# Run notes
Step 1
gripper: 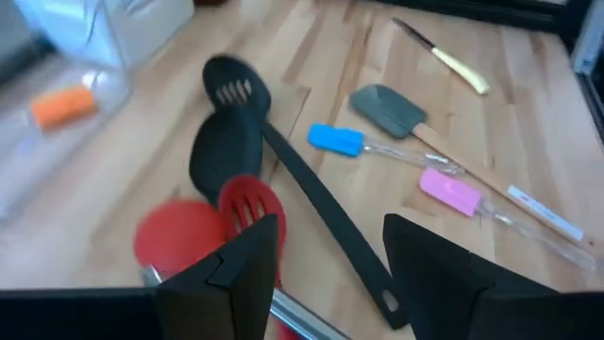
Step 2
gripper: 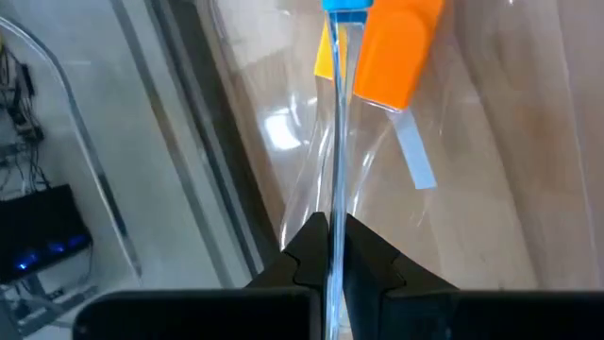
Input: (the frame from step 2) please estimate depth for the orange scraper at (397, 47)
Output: 11.7cm
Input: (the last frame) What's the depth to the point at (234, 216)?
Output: 20.1cm
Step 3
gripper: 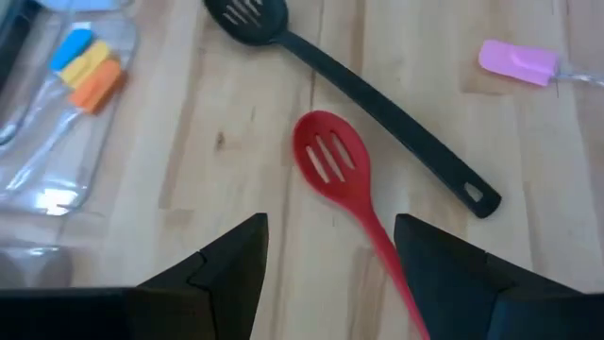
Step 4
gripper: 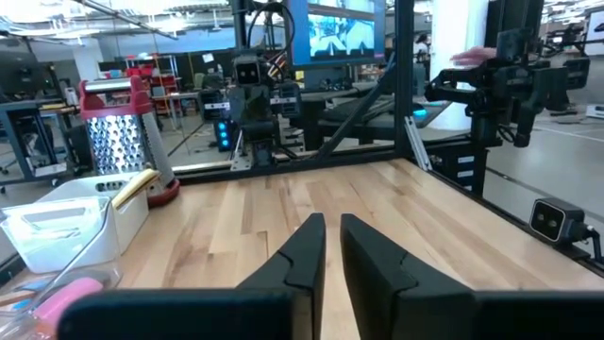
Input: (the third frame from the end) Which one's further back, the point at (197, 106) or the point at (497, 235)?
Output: the point at (197, 106)
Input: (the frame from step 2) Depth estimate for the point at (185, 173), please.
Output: 22.3cm
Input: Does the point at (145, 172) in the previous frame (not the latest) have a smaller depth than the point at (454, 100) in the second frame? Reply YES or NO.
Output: NO
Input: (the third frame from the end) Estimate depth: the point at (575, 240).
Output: 12.4cm
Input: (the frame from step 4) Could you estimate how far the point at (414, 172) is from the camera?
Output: 53.2cm
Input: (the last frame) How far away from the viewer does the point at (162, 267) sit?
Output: 35.0cm
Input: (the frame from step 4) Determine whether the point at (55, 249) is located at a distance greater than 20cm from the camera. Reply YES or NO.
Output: YES
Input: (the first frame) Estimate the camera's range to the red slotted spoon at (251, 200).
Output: 28.2cm
